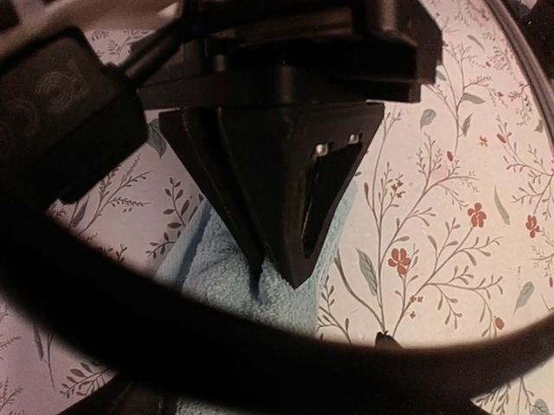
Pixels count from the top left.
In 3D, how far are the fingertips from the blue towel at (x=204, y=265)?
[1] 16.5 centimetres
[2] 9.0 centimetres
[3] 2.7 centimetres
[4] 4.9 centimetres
[4]
